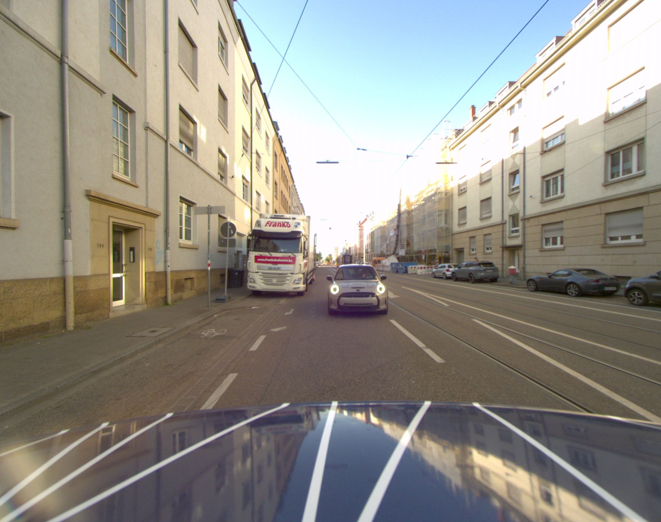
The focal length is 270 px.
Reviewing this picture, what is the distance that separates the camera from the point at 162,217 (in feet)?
29.7

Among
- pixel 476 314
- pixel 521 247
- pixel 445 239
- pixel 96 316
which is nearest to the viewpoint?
pixel 96 316

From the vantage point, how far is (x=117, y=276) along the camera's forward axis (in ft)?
27.2

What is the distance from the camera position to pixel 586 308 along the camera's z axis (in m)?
9.37

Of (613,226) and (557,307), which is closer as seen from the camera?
(557,307)

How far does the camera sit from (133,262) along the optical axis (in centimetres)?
790

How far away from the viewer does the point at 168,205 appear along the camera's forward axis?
31.3ft

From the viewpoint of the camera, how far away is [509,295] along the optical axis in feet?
42.5

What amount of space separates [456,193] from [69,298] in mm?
32370

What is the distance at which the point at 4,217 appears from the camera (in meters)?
4.66

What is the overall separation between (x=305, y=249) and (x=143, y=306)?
6.40m

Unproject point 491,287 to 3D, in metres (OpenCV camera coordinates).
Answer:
(10.19, 1.70, 17.10)

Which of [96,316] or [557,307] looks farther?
[557,307]

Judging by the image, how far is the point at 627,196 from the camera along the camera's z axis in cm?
1297

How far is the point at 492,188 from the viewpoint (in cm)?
2376

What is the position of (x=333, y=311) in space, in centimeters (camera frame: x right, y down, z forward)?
(9, 136, 739)

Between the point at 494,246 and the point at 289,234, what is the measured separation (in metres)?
19.8

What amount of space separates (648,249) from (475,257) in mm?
14192

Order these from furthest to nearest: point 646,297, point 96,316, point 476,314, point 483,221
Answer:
point 483,221 → point 646,297 → point 476,314 → point 96,316

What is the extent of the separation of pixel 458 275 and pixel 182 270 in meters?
19.8

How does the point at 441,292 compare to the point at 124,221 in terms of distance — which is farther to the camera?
the point at 441,292

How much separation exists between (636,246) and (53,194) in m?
21.0

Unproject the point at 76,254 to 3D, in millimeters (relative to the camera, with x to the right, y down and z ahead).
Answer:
(-5403, -133, 5967)
